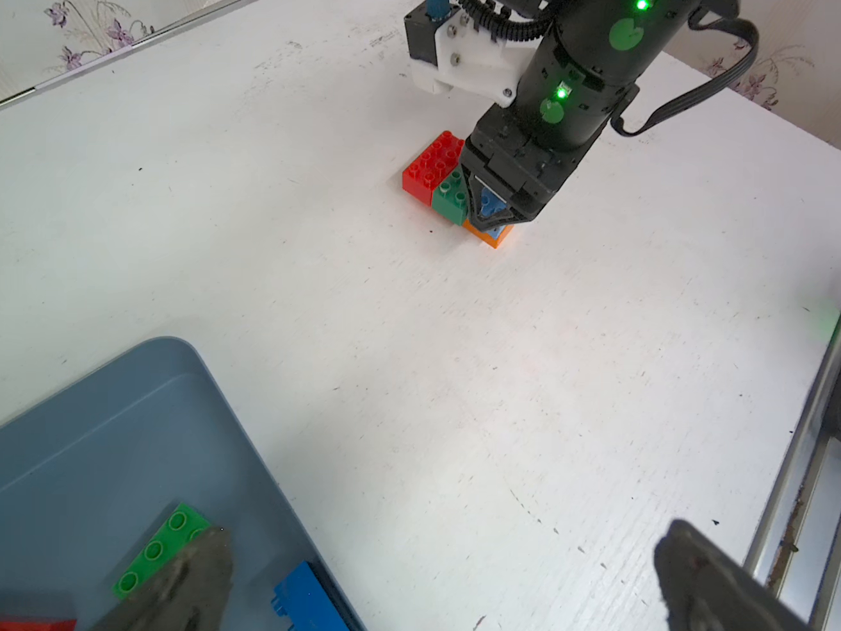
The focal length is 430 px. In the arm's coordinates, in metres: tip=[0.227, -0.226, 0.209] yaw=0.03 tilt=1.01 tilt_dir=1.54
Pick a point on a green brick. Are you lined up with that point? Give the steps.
Green brick: pixel (180, 522)
Where the gripper would land if it went straight down: (418, 563)
Offset right in the picture: about -0.137 m
Offset up in the picture: about 0.019 m
Picture right, in the arm's axes = (cos(yaw), sin(yaw)) = (cos(0.03), sin(0.03)) = (1.000, 0.030)
Picture up, in the arm's axes = (-sin(yaw), cos(yaw)) = (-0.030, 1.000)
Move = offset right * picture right + offset up * picture up = -0.137 * (1.000, 0.030) + 0.019 * (-0.030, 1.000) = (-0.138, 0.015) m
New position = tip + move = (0.227, -0.226) + (-0.138, 0.015) = (0.089, -0.211) m
Length of the move = sqrt((-0.138)^2 + 0.015^2) = 0.139 m
Lined up (within 0.02 m)? 0.139 >= 0.02, so no
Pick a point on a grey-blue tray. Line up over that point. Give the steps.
Grey-blue tray: pixel (9, 536)
Where the gripper would land if it went straight down: (418, 563)
Offset right in the picture: about -0.243 m
Offset up in the picture: about 0.013 m
Picture right, in the arm's axes = (cos(yaw), sin(yaw)) = (cos(0.03), sin(0.03)) = (1.000, 0.030)
Picture up, in the arm's axes = (-sin(yaw), cos(yaw)) = (-0.030, 1.000)
Move = offset right * picture right + offset up * picture up = -0.243 * (1.000, 0.030) + 0.013 * (-0.030, 1.000) = (-0.243, 0.006) m
New position = tip + move = (0.227, -0.226) + (-0.243, 0.006) = (-0.016, -0.220) m
Length of the move = sqrt((-0.243)^2 + 0.006^2) = 0.243 m
Lined up to begin with (within 0.02 m)? 0.243 >= 0.02, so no
